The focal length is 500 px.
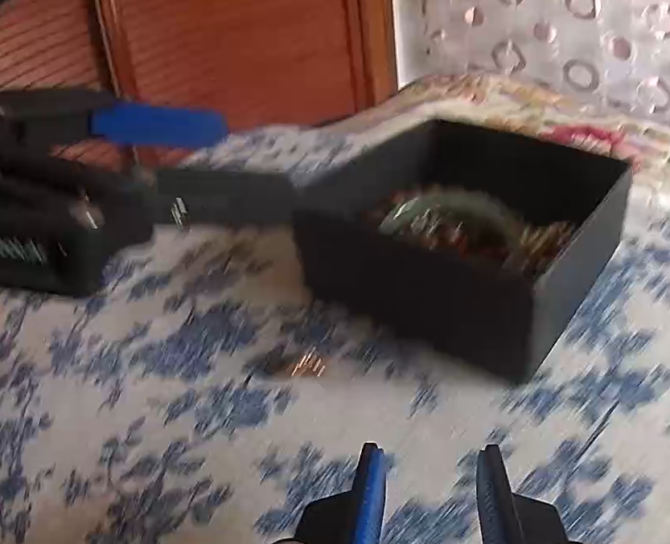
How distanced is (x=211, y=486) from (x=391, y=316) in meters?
0.107

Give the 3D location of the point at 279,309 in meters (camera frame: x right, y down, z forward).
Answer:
(-0.029, 0.019, 0.259)

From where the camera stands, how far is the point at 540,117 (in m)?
1.183

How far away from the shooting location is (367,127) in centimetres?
111.9

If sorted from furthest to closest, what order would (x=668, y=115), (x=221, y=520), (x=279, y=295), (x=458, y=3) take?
(x=458, y=3), (x=668, y=115), (x=279, y=295), (x=221, y=520)

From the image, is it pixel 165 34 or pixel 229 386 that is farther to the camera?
pixel 165 34

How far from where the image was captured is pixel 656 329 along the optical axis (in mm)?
197

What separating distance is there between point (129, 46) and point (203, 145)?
81.3 centimetres

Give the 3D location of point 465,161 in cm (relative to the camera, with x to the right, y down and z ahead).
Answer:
(7.7, -6.9, 29.2)

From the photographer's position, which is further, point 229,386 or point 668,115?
point 668,115

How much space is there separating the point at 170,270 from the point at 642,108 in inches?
79.19

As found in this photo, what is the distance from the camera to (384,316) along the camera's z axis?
0.225 meters

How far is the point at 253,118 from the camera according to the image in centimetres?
114.0

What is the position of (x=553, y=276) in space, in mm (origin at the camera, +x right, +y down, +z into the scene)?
(76, 0, 162)

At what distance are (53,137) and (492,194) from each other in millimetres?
239

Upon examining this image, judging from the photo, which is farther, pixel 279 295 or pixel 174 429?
pixel 279 295

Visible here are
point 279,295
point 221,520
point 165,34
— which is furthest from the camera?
point 165,34

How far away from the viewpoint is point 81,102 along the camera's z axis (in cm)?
17.5

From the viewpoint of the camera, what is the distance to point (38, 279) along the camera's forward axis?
9.9cm

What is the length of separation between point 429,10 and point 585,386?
229.5cm

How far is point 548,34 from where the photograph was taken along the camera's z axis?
177.0cm

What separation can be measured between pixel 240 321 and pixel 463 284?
0.414 ft

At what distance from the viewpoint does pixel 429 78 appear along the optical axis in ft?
4.686
